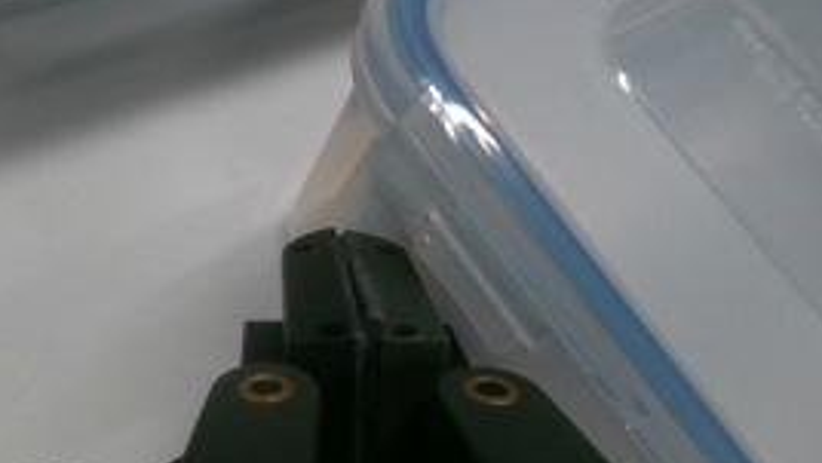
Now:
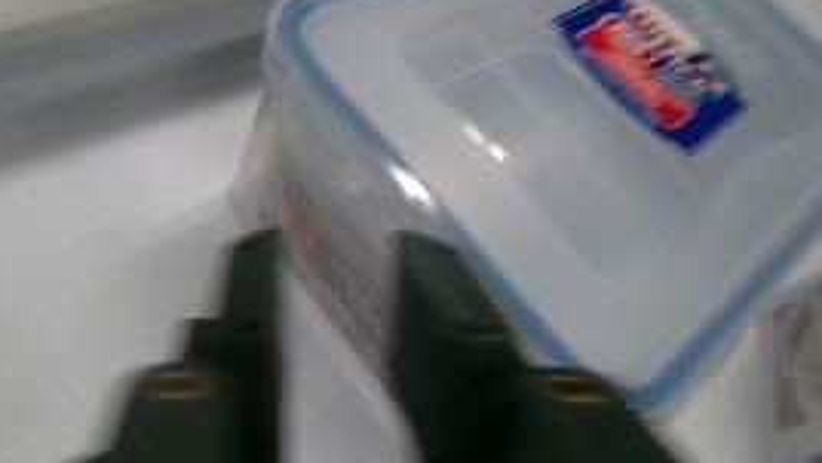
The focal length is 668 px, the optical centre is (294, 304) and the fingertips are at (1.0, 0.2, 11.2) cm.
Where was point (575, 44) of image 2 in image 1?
out of view
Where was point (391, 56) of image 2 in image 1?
[579, 44]
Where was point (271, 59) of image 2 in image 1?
[369, 49]
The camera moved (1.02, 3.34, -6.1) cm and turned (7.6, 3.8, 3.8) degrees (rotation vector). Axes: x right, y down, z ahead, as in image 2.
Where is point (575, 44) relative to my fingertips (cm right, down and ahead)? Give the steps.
Same point in image 1: out of view, so can't triangulate
Estimated depth: about 17.6 cm
Right of the camera = (x - centre x) * depth / focal length = (575 - 294) * 17.6 / 668 = 7.4 cm
Down from the camera = (y - centre y) * depth / focal length = (44 - 304) * 17.6 / 668 = -6.9 cm
Offset = (right, down, depth) - fingertips = (7.4, -6.9, 17.6) - (1.0, 0.2, 11.2) = (6.4, -7.1, 6.4) cm
If I closed now, would that point be between the fingertips? no
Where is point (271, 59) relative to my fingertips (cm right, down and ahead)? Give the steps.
Same point in image 1: (369, 49)
Lens distortion: small
Without the rotation = (369, 49) rotated by (-7.6, -3.8, -3.8) degrees = (309, 144)
Parallax in y = 144 - 59 = 85 px
Pixels from centre = 144 - 304 = -160 px
Depth = (focal length * move down - pixels from centre * move ahead) / parallax = (668 * 3.34 - (-160) * (-6.1)) / 85 = (2231.12 - 976) / 85 = 1255.12 / 85 = 14.8 cm
Right of the camera = (x - centre x) * depth / focal length = (271 - 294) * 14.8 / 668 = -0.5 cm
Down from the camera = (y - centre y) * depth / focal length = (59 - 304) * 14.8 / 668 = -5.4 cm
Offset = (right, down, depth) - fingertips = (-0.5, -5.4, 14.8) - (1.0, 0.2, 11.2) = (-1.5, -5.6, 3.6) cm
If I closed now, would that point be between the fingertips? no
